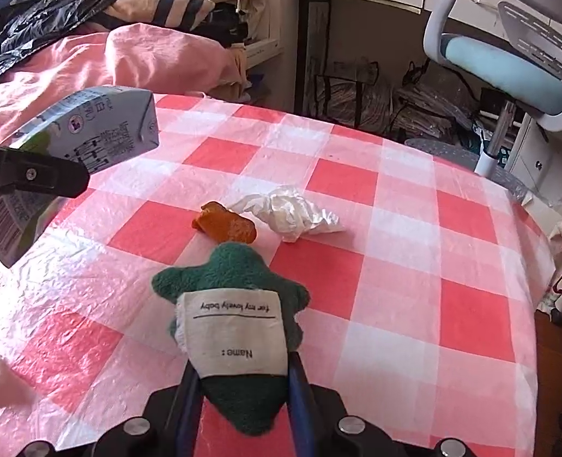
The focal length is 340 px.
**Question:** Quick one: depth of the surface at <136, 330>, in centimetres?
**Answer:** Depth: 16.7 cm.

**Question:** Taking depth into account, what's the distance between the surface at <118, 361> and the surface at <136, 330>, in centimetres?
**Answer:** I get 2.1 cm.

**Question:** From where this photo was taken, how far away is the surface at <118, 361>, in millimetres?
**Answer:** The depth is 151 mm.

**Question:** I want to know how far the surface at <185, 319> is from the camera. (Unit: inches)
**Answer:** Around 4.1 in.

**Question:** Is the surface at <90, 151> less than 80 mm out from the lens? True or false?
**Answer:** False.

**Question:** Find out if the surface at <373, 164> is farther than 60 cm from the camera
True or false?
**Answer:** False.

